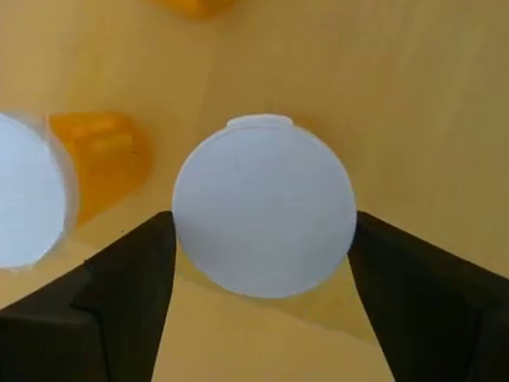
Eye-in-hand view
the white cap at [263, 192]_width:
44 millimeters.
